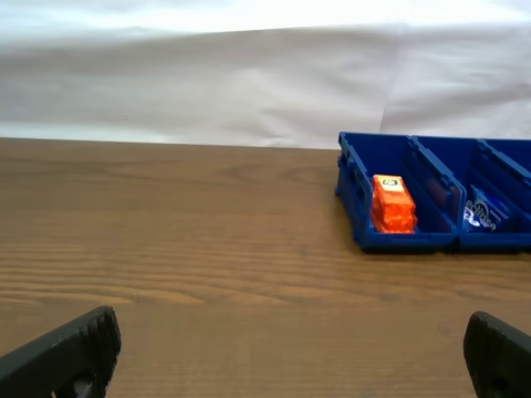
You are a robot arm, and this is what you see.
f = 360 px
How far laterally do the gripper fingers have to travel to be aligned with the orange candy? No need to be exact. right 11 cm
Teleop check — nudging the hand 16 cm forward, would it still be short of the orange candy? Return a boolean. true
